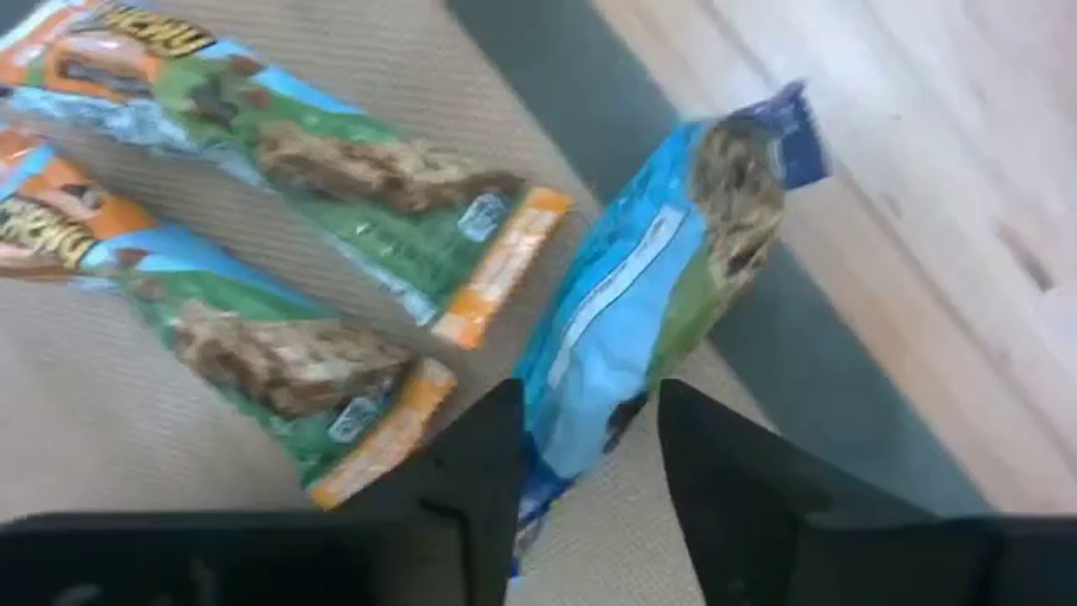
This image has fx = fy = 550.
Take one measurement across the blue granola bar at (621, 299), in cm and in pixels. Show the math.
Physical span: about 2.7 cm
Endpoints: (574, 262), (688, 351)
Apparent span = sqrt((688 - 574)^2 + (351 - 262)^2) = 145 px
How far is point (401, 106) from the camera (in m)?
0.134
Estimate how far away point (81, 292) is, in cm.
15.8
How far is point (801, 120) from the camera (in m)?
0.103
